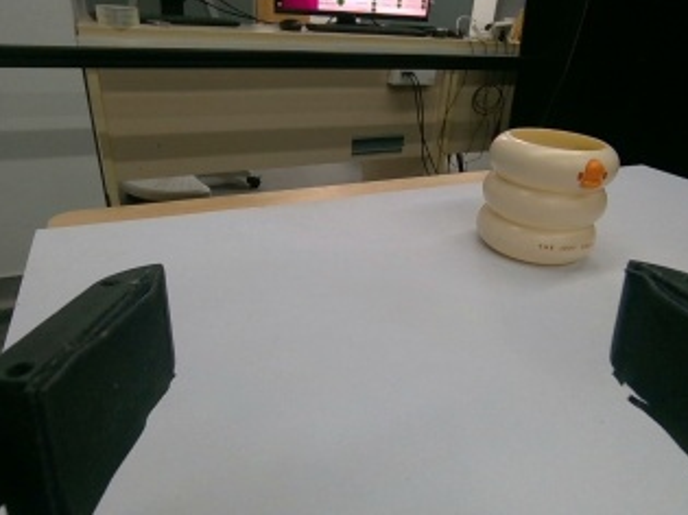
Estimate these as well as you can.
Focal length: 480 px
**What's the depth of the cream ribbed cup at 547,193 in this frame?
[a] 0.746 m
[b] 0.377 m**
b

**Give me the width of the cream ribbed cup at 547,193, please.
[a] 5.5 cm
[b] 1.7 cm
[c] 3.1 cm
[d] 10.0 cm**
d

